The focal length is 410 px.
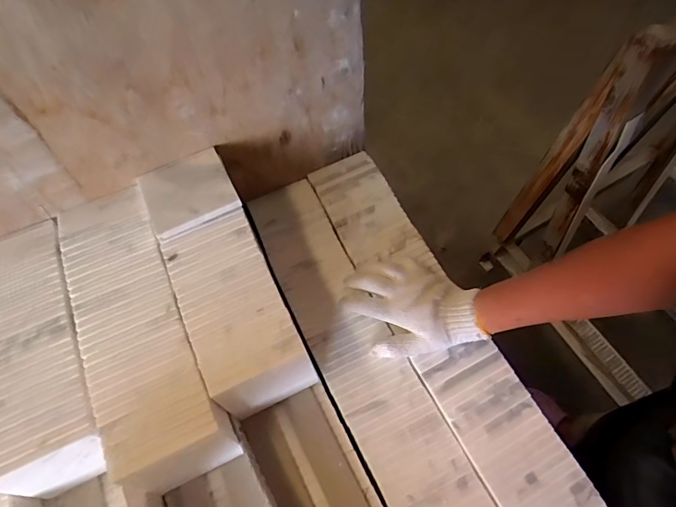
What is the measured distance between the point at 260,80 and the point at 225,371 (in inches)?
12.99

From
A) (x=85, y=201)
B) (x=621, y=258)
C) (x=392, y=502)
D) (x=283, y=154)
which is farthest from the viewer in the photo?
(x=283, y=154)

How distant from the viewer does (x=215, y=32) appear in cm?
41.9

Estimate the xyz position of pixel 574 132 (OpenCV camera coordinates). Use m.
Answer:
(0.493, -0.253, 0.861)

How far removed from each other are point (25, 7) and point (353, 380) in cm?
48.1

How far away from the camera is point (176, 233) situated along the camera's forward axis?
46.7 centimetres

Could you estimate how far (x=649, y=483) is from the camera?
1.274 ft

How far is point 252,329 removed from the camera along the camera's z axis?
422 millimetres

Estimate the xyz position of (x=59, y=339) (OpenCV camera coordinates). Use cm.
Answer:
(-28.6, 8.8, 42.2)

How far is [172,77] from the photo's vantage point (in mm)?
436

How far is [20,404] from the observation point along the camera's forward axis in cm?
39.3

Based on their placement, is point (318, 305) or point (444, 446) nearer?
point (444, 446)

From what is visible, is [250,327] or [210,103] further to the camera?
[210,103]

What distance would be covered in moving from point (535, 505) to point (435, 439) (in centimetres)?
11.8

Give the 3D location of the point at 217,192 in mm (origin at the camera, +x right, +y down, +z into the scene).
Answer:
(-140, -72, 481)

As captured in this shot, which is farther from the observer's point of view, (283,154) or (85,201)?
(283,154)

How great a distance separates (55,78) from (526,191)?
1003 millimetres

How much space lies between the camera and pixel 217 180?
48.7 centimetres

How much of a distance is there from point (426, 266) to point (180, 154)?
34.5 cm

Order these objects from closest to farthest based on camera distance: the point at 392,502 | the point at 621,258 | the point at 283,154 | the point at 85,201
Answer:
the point at 621,258, the point at 392,502, the point at 85,201, the point at 283,154

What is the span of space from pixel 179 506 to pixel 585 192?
37.59 inches

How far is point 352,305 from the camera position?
516 millimetres

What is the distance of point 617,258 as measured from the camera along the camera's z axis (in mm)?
359
